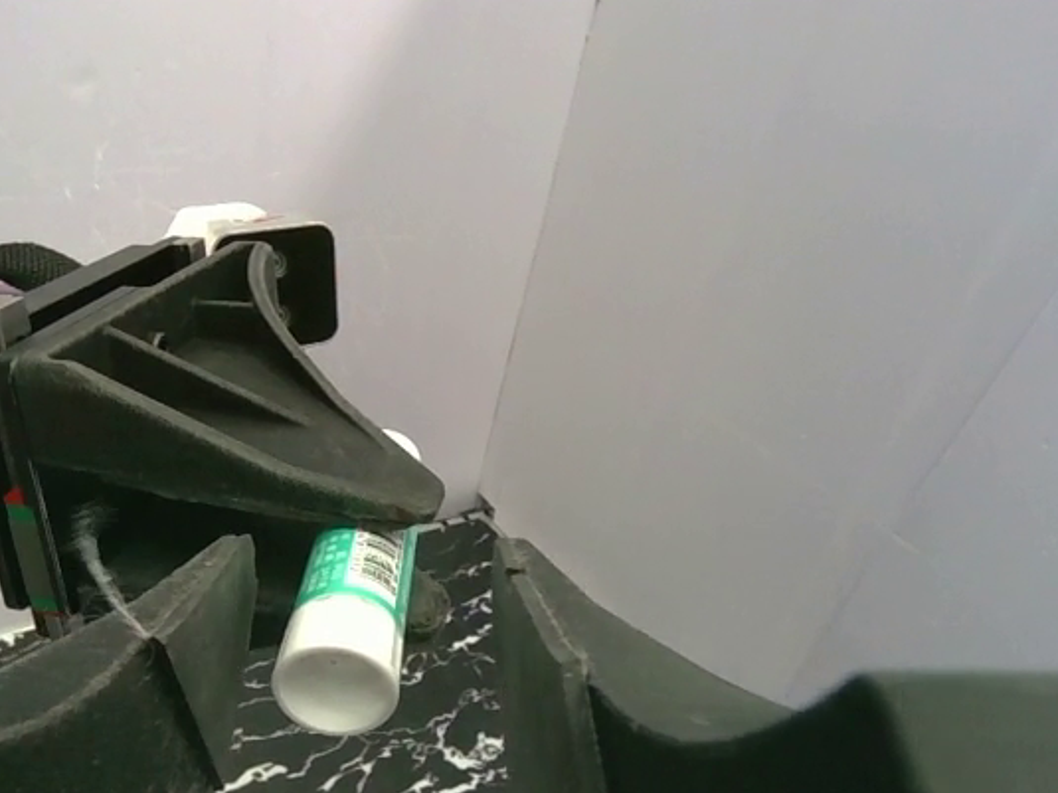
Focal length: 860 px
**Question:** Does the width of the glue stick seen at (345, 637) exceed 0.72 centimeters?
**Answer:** yes

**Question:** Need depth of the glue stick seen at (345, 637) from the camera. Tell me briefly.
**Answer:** The range from the camera to the glue stick seen at (345, 637) is 13 centimeters.

